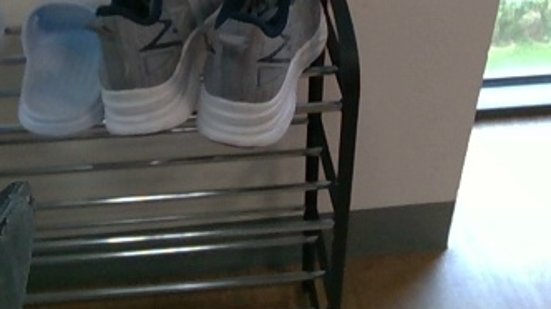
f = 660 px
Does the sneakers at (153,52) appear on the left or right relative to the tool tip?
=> left
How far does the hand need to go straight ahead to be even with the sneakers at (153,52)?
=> 36.9 centimetres
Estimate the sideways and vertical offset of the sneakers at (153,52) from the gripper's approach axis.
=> left: 8.9 centimetres and down: 18.3 centimetres
